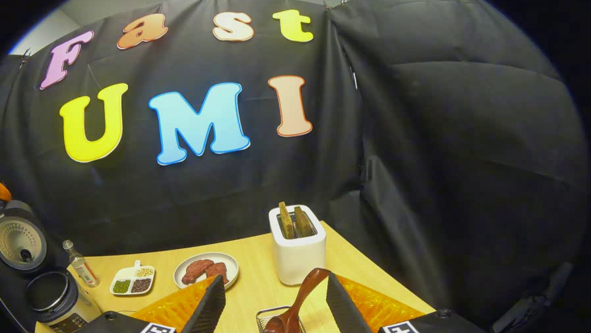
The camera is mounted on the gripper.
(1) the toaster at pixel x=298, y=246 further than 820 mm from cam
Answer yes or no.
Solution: No
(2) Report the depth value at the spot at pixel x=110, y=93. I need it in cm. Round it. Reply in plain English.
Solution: Relative to the camera, the spot at pixel x=110, y=93 sits at a depth of 52 cm.
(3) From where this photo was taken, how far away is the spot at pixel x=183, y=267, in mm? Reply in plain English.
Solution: The distance from the camera to the spot at pixel x=183, y=267 is 513 mm.
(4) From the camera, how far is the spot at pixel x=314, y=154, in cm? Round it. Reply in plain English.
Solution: In this image, the depth of the spot at pixel x=314, y=154 is roughly 98 cm.
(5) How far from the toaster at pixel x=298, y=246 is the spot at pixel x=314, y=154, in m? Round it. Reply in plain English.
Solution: Measured point to point, the spot at pixel x=314, y=154 and the toaster at pixel x=298, y=246 are 0.61 m apart.
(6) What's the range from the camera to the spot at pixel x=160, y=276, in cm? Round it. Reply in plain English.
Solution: Relative to the camera, the spot at pixel x=160, y=276 sits at a depth of 47 cm.
